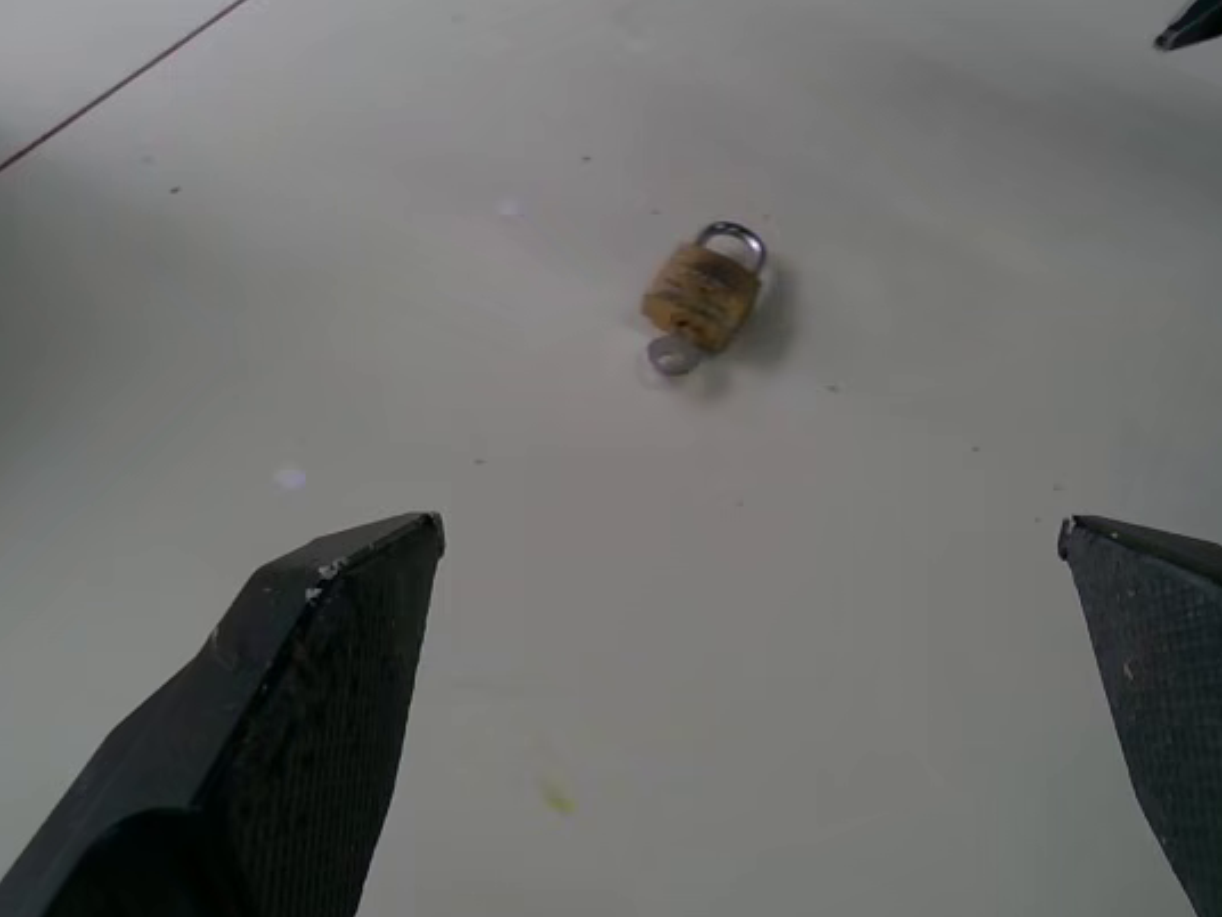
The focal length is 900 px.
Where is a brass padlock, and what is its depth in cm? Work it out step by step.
Pixel: (703, 297)
Edges: (661, 269), (740, 328)
Apparent size = sqrt((740 - 661)^2 + (328 - 269)^2) = 99 px
Actual size ≈ 2.5 cm
Depth = focal length * actual size / apparent size = 900 * 2.5 / 99 = 22.7 cm
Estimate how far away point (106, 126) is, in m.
0.232
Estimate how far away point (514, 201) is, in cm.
23.7
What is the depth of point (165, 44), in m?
0.251
